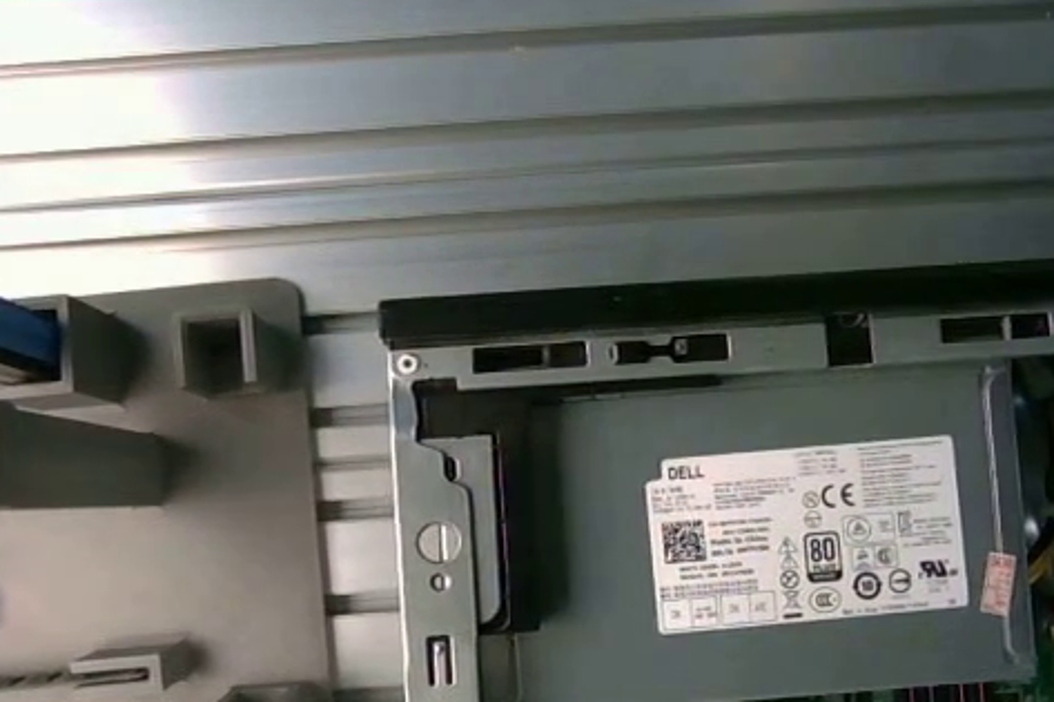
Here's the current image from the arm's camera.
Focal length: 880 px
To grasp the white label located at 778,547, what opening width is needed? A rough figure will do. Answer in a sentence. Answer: It's about 42 millimetres across.
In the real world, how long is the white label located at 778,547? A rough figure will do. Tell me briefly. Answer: About 77 millimetres, I think.
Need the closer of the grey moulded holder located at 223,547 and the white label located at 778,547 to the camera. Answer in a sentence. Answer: It's the white label.
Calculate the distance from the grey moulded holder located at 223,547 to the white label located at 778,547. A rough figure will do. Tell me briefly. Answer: About 238 millimetres.
